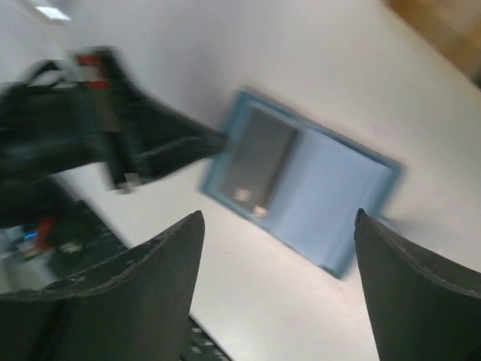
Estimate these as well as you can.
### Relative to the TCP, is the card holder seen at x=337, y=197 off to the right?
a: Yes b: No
a

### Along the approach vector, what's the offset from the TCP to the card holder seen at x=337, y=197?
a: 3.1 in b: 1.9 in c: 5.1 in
a

